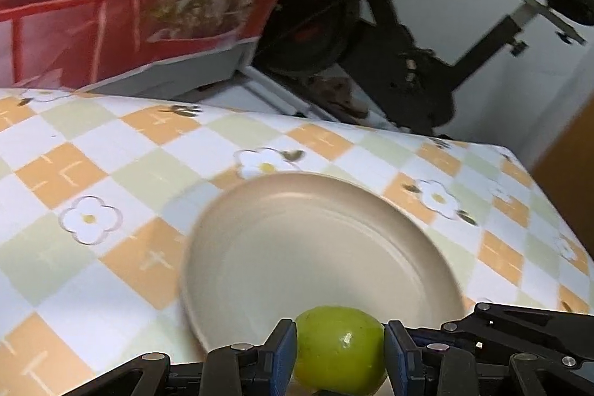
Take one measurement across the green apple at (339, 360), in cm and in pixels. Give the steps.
Real span ≈ 3.6 cm
Edges: (339, 392), (341, 306)
Span in pixels = √((341 − 339)² + (392 − 306)²) = 86 px
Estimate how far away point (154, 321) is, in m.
0.213
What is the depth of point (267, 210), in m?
0.286
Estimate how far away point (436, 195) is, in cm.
41.5
